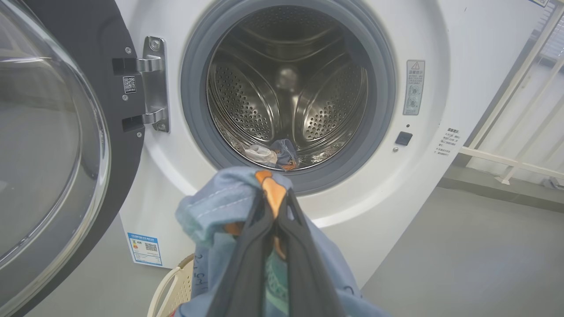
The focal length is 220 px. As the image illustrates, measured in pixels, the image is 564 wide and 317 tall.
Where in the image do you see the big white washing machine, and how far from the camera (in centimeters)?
[440, 35], 25.5 centimeters

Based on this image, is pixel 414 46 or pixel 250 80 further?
pixel 250 80

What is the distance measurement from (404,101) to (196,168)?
340 millimetres

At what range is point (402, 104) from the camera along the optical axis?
30.9 cm

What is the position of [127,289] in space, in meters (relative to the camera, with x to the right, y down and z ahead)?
(-0.329, 0.292, 0.445)

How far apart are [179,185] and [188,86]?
167 mm

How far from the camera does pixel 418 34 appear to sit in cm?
26.2

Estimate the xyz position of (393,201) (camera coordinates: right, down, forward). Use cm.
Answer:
(19.7, 8.5, 37.5)

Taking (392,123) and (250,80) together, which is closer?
(392,123)

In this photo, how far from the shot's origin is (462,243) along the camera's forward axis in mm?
800

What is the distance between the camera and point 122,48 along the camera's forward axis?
0.22 meters

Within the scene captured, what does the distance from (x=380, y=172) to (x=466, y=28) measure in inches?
8.89

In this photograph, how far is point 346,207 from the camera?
1.305 ft

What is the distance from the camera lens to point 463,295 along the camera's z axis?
59.8cm

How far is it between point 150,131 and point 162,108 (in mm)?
45

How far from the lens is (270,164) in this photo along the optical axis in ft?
1.48

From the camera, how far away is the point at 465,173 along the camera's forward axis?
1238mm

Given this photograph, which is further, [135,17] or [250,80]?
[250,80]
